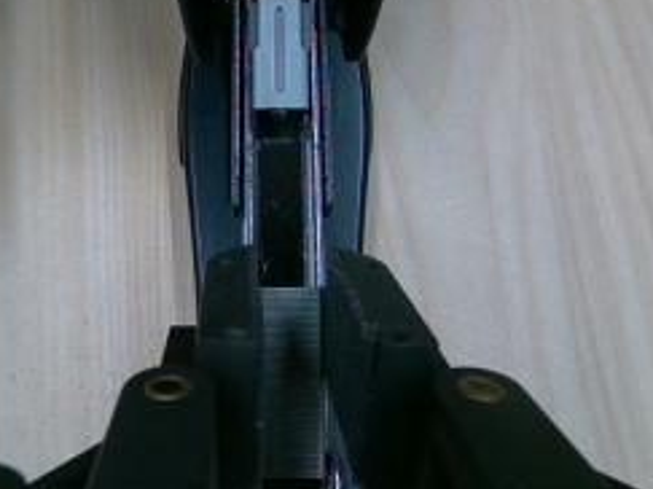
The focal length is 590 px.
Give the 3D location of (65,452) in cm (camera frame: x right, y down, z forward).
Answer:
(-6.9, 5.6, 14.6)

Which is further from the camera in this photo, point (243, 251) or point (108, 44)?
point (108, 44)

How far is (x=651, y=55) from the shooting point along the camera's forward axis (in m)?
0.192

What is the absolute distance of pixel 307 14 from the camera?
0.443ft

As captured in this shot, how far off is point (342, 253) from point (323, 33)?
0.059 meters

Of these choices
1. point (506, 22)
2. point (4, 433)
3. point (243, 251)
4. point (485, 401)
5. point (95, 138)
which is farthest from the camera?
point (506, 22)

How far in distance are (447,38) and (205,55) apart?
0.082m

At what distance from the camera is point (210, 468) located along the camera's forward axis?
0.058 metres

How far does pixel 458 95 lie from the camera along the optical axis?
182 millimetres

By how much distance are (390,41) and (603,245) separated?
0.085 metres

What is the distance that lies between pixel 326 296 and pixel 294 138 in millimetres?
44

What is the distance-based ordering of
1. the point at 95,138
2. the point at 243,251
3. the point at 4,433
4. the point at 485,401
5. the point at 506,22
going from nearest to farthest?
the point at 485,401, the point at 243,251, the point at 4,433, the point at 95,138, the point at 506,22

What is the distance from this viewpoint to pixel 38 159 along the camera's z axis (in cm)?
16.3

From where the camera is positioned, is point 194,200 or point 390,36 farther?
point 390,36

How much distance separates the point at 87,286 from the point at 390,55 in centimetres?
11.3

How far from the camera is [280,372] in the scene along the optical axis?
0.107 m

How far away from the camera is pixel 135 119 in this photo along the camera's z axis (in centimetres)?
16.9

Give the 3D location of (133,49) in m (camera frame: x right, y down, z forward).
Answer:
(-0.059, -0.060, 0.174)

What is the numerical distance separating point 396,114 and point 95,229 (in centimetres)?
9.4

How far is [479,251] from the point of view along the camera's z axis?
0.564 ft

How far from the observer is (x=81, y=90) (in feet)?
0.554

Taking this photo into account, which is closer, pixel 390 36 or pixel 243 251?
pixel 243 251

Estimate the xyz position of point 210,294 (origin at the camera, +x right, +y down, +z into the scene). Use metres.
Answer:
(-0.017, 0.007, 0.085)
